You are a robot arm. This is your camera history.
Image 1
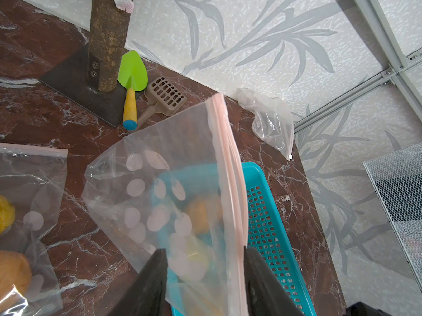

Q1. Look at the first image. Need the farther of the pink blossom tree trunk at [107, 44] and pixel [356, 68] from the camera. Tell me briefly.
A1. Pixel [356, 68] is the more distant one.

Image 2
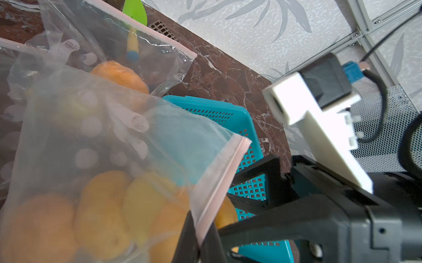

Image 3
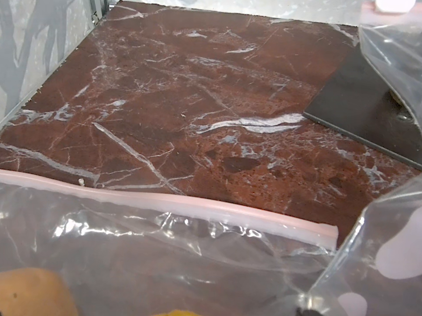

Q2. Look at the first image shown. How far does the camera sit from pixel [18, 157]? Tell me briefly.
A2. Roughly 246mm from the viewpoint.

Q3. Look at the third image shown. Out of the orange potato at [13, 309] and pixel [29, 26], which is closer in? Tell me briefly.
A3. the orange potato at [13, 309]

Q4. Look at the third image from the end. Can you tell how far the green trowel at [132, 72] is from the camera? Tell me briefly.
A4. Close to 413mm.

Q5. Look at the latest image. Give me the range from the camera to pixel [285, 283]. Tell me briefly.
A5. I'd say 179mm.

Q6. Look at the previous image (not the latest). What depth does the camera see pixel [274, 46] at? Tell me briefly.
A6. It's 726mm away.

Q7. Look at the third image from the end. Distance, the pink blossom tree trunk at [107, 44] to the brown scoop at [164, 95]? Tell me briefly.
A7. My estimate is 170mm.

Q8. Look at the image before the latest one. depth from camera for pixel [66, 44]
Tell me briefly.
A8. Close to 233mm.

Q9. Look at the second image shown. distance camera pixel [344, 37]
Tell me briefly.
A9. The depth is 725mm.

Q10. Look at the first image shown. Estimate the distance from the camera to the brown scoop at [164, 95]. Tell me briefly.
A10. Roughly 435mm.

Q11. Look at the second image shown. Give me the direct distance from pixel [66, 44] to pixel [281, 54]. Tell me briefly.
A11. It's about 785mm.

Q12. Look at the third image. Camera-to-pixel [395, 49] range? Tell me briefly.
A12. That's 157mm.

